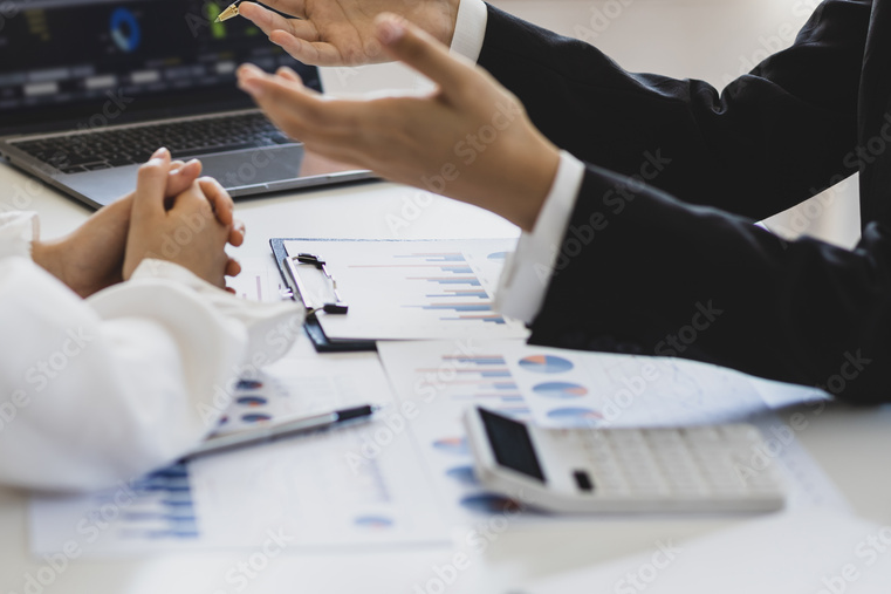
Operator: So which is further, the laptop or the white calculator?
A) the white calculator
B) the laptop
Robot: B) the laptop
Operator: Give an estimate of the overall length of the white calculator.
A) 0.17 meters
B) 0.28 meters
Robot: A) 0.17 meters
